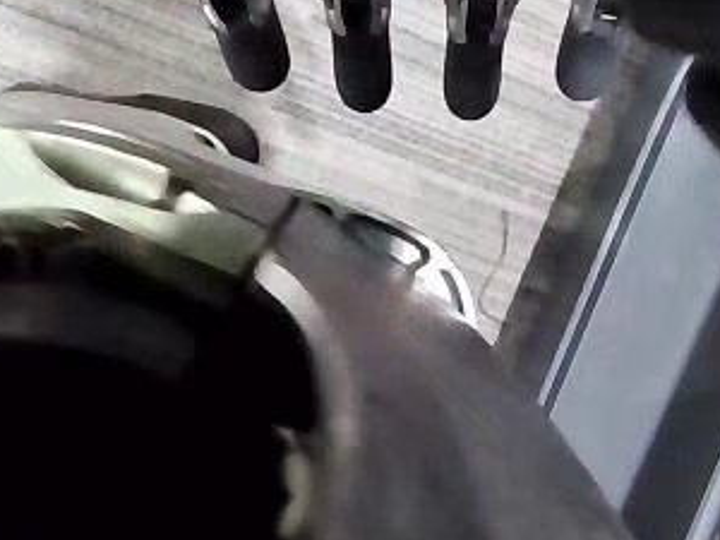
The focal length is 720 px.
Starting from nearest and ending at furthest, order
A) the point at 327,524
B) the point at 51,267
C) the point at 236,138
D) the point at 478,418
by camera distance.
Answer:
the point at 327,524
the point at 478,418
the point at 51,267
the point at 236,138

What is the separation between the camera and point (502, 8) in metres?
0.14

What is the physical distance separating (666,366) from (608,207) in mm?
132

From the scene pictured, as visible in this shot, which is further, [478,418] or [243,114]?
[243,114]

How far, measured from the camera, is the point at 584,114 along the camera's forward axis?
62.8 cm

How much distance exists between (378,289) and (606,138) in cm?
53.0

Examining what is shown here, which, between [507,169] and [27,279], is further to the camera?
[507,169]

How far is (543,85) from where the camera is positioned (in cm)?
61.7

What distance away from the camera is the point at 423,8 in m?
0.59

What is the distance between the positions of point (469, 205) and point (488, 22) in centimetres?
49.4

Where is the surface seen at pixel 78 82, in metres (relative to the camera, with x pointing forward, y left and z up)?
(0.575, 0.207, 0.139)

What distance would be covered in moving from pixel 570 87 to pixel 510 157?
483 mm

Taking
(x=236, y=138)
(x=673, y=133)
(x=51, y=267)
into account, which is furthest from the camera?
(x=236, y=138)

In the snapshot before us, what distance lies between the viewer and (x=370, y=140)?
0.61 m

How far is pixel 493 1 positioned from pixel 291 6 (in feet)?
1.54

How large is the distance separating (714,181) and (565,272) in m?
0.14

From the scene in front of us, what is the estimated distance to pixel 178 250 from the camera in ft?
0.52

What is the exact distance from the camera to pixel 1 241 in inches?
5.93

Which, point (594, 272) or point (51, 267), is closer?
point (51, 267)

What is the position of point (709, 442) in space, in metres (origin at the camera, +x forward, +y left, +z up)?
(0.562, -0.285, -0.141)

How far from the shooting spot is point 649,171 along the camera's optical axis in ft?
1.68

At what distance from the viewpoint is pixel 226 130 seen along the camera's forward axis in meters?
0.58

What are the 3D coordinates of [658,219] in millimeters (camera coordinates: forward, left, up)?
(518, -223, 37)
